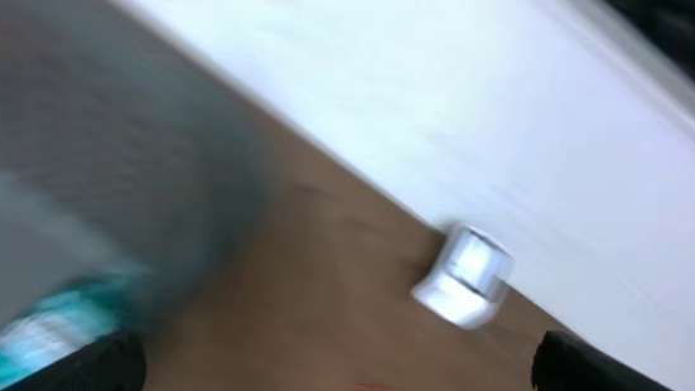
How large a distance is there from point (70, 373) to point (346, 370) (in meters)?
0.47

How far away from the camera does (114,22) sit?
602 mm

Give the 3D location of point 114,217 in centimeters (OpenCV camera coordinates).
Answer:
(-26.9, 2.5, 46.2)

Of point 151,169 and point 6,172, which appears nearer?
point 6,172

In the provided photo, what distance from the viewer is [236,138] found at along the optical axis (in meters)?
0.60

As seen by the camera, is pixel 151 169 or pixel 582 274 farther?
pixel 582 274

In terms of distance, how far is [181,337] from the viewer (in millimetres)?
433

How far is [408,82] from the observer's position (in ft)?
1.77

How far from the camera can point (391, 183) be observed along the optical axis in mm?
668

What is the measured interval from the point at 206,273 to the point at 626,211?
553 mm

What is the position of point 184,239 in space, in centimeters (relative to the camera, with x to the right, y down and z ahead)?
(-19.8, 5.3, 49.0)

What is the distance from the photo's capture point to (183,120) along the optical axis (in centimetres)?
57.4

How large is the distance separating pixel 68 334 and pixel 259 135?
375 millimetres

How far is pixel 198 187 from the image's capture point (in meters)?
0.53

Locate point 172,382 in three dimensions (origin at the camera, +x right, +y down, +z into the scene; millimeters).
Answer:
(-180, 192, 408)

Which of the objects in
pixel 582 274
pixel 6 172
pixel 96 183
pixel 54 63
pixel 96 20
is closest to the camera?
pixel 6 172

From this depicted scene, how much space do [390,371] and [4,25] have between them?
66.9cm

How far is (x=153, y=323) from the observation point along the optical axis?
0.43 meters

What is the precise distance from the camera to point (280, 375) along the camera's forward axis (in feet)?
1.52

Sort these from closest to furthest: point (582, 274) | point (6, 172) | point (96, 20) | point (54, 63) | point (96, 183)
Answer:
point (6, 172) < point (96, 183) < point (54, 63) < point (96, 20) < point (582, 274)

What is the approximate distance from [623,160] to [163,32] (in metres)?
0.67

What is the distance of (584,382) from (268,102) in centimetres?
62.5

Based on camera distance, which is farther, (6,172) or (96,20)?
(96,20)
